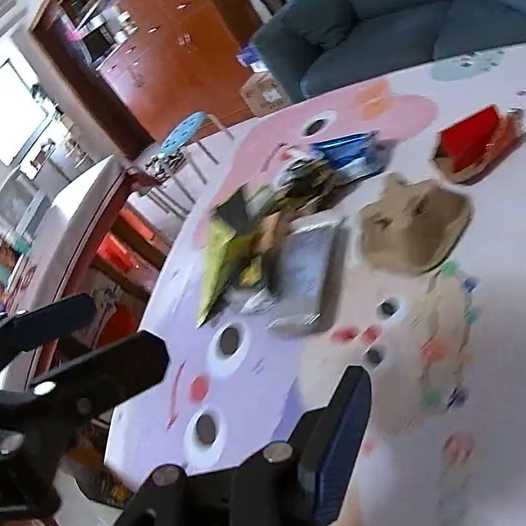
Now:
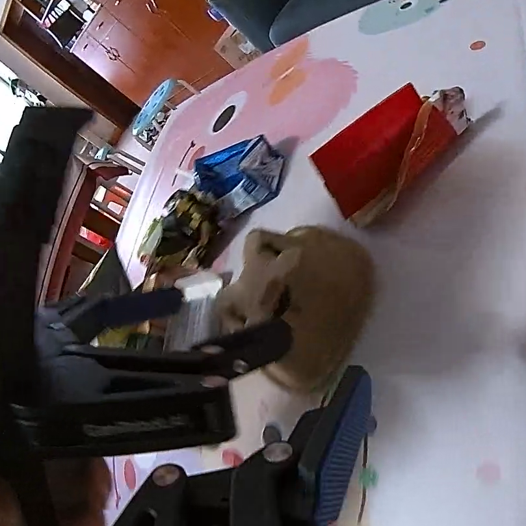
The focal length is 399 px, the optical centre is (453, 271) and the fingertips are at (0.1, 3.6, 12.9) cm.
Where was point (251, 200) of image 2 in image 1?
[365, 171]
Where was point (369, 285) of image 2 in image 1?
[464, 213]
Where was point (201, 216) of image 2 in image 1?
[329, 174]
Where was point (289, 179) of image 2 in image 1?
[392, 163]
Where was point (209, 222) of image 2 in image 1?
[330, 181]
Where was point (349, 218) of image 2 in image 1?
[448, 177]
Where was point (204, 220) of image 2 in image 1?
[330, 178]
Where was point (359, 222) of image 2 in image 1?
[455, 180]
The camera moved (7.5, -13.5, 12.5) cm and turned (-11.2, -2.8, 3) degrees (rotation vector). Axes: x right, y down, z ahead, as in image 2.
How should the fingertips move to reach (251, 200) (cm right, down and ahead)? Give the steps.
Same point in image 1: (365, 171)
Lens distortion: too large to triangulate
Depth ≈ 28.8 cm
Right of the camera ≈ -16.3 cm
Down from the camera ≈ -5.7 cm
Offset = (right, down, depth) − fingertips = (-16.3, -5.7, 28.8) − (0.1, 3.6, 12.9) = (-16.4, -9.3, 15.9) cm
Is that point where the fingertips would close? no
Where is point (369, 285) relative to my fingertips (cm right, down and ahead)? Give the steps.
Same point in image 1: (464, 213)
Lens distortion: small
Without the rotation = (464, 213) rotated by (11.2, 2.8, -3) degrees = (479, 129)
Disparity in y = 129 − 285 = -156 px
Pixels from centre = 129 − 271 = -142 px
Depth = (focal length × move down − pixels from centre × move ahead) ÷ disparity = (399 × (-13.5) − (-142) × 12.5) ÷ (-156) = (-5386.5 − (-1775)) ÷ (-156) = -3611.5 ÷ (-156) = 23.2 cm
Right of the camera = (x − centre x) × depth ÷ focal length = (369 − 453) × 23.2 ÷ 399 = -4.9 cm
Down from the camera = (y − centre y) × depth ÷ focal length = (285 − 271) × 23.2 ÷ 399 = 0.8 cm
Offset = (right, down, depth) − fingertips = (-4.9, 0.8, 23.2) − (0.1, 3.6, 12.9) = (-5.0, -2.8, 10.3) cm
Is that point where the fingertips would close? no
